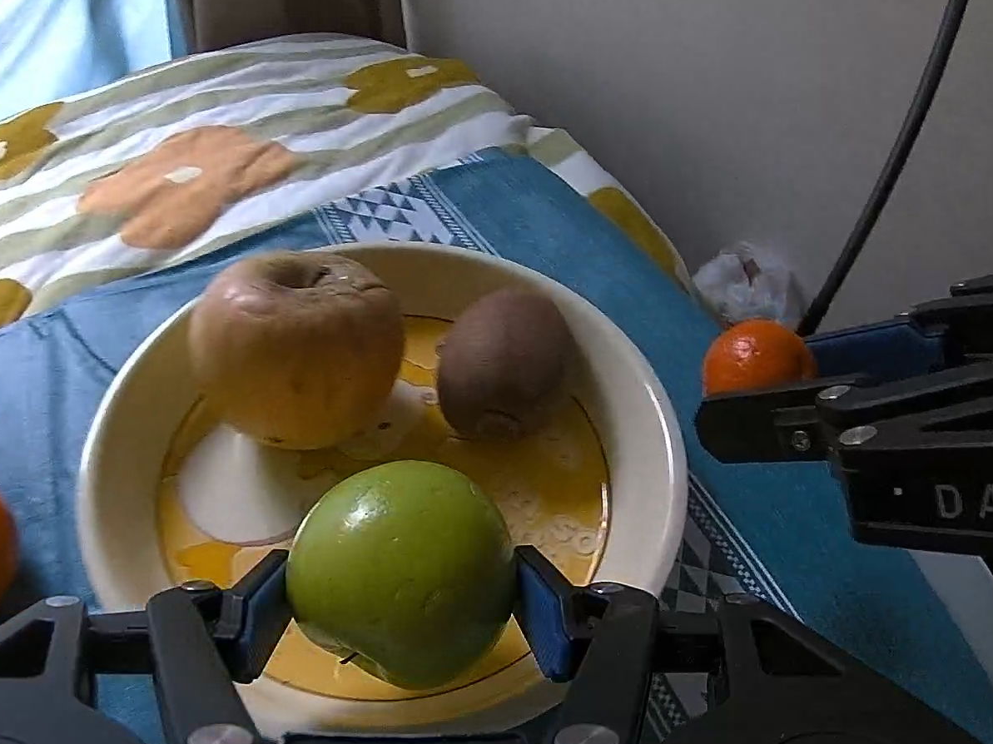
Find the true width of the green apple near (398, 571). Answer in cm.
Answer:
Something like 4.7 cm.
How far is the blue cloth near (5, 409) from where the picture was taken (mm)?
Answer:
About 250 mm from the camera.
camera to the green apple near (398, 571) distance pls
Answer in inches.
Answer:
The depth is 4.6 in.
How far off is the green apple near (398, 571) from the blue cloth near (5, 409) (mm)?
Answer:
Best guess: 232 mm.
